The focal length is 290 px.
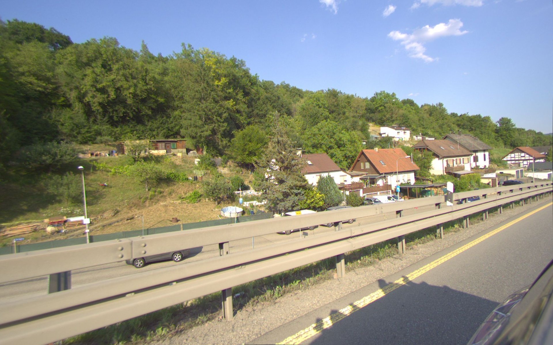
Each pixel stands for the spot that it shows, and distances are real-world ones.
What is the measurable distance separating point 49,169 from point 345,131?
51.8 m

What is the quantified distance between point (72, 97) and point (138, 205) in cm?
2986

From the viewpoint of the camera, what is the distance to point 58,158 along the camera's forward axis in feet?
120

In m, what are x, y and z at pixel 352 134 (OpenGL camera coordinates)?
(17.80, 7.51, -63.99)

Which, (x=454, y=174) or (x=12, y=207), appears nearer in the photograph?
(x=12, y=207)

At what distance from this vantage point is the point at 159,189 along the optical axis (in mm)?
40121

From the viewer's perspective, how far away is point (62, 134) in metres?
48.1

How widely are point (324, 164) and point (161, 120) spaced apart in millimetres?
36048

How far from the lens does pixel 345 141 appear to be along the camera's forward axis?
59.1 m

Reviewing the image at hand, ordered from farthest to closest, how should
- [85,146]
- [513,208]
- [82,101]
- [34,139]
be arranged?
[82,101] → [85,146] → [34,139] → [513,208]

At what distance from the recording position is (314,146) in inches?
2427

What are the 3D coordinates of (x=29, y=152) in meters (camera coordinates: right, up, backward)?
(-30.63, 2.01, -36.03)

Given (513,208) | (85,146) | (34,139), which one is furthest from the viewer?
(85,146)

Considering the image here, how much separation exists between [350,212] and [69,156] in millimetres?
35911

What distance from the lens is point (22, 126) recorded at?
145 feet

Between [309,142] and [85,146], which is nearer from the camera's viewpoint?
[85,146]

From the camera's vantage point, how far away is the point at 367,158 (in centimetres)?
5531

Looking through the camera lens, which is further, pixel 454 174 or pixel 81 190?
pixel 454 174

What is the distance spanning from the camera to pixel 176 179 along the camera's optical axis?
4442cm

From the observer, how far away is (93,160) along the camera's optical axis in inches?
1739

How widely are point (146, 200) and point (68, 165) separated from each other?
1401cm

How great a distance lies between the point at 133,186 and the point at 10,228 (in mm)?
14732

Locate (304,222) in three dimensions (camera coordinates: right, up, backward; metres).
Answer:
(3.44, -5.45, -30.57)
